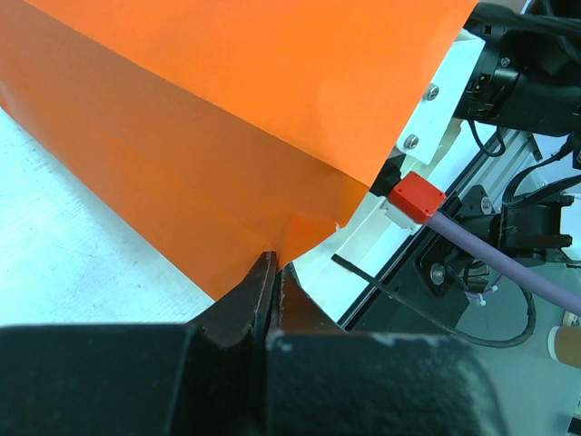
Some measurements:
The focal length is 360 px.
Which of these is closer to the viewer: point [566, 124] or point [488, 361]? -> point [566, 124]
What is the Euclidean distance between point [467, 111] and point [35, 303]? Use metres. -> 0.322
i need the depth for point [22, 373]
Use metres. -> 0.031
